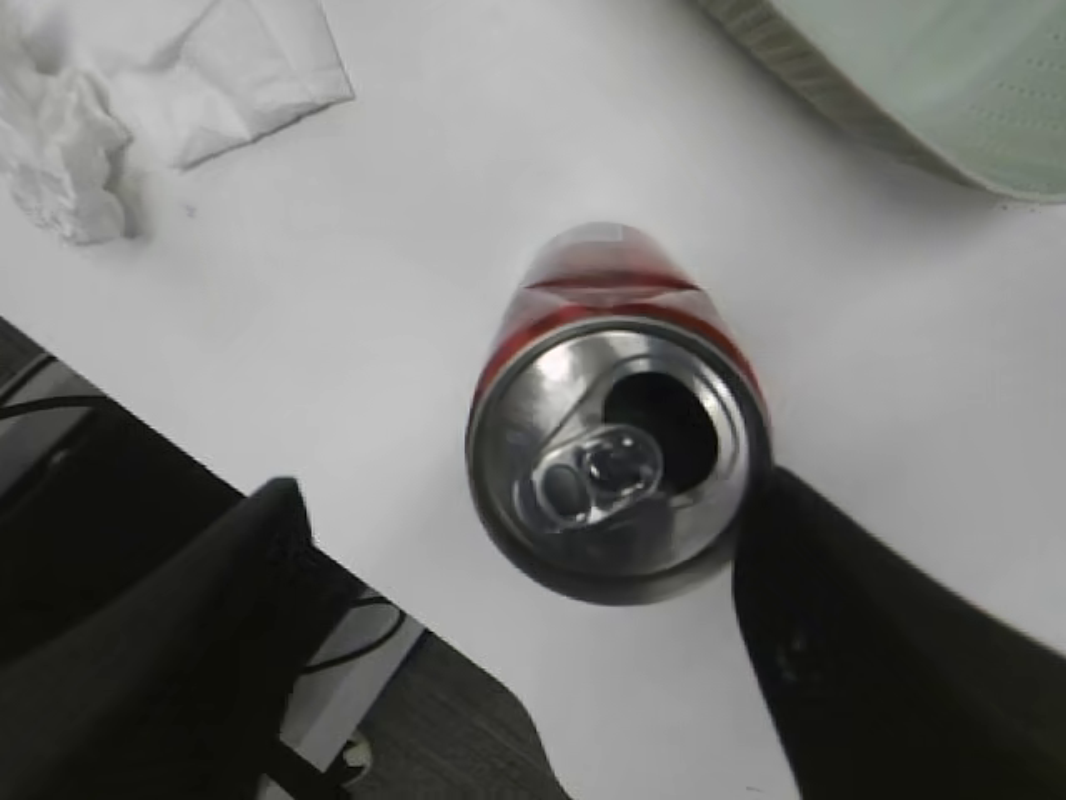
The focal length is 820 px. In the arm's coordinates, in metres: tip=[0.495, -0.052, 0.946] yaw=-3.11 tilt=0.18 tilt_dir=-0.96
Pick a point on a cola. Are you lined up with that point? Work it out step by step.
Cola: at (617, 449)
Spot straight below the gripper: (537, 492)
Error right in the picture ≈ 0.013 m
Error up in the picture ≈ 0.009 m
Picture right, in the arm's axes = (cos(yaw), sin(yaw)) = (cos(-3.11), sin(-3.11)) = (-1.000, -0.032)
Picture up, in the arm's axes = (-sin(yaw), cos(yaw)) = (0.032, -1.000)
Move = error right · picture right + error up · picture up = 0.013 · (-1.000, -0.032) + 0.009 · (0.032, -1.000) = (-0.013, -0.009) m
Goal = tip + move = (0.495, -0.052) + (-0.013, -0.009) = (0.482, -0.061) m
Distance to move = √((-0.013)² + (-0.009)²) = 0.016 m
Lined up (within 0.02 m)? 0.016 < 0.02, so yes
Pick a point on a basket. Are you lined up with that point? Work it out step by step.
Basket: at (935, 67)
Spot straight below the gripper: (537, 492)
Error right in the picture ≈ 0.109 m
Error up in the picture ≈ 0.077 m
Picture right, in the arm's axes = (cos(yaw), sin(yaw)) = (cos(-3.11), sin(-3.11)) = (-1.000, -0.032)
Picture up, in the arm's axes = (-sin(yaw), cos(yaw)) = (0.032, -1.000)
Move = error right · picture right + error up · picture up = 0.109 · (-1.000, -0.032) + 0.077 · (0.032, -1.000) = (-0.107, -0.080) m
Goal = tip + move = (0.495, -0.052) + (-0.107, -0.080) = (0.388, -0.132) m
Distance to move = √((-0.107)² + (-0.080)²) = 0.134 m
Lined up (within 0.02 m)? 0.134 ≥ 0.02, so no
